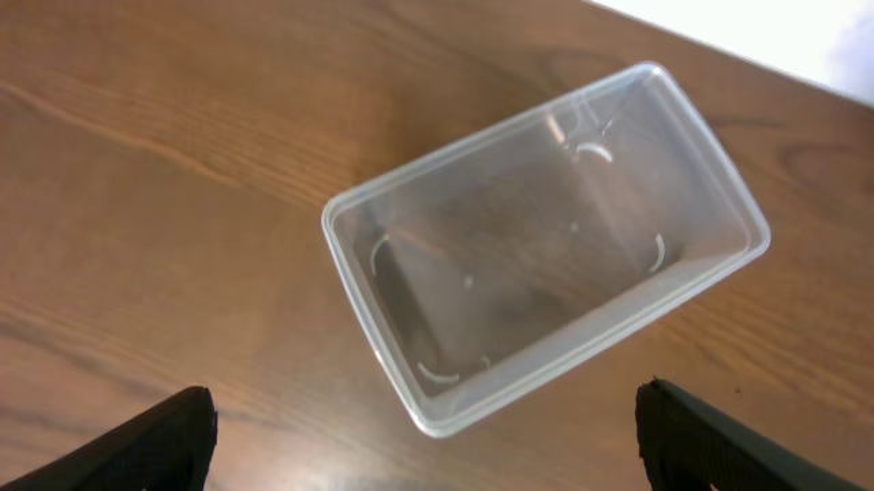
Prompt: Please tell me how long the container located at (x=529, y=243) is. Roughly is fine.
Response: Roughly 315mm.

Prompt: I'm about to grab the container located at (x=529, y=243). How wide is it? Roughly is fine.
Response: Roughly 186mm.

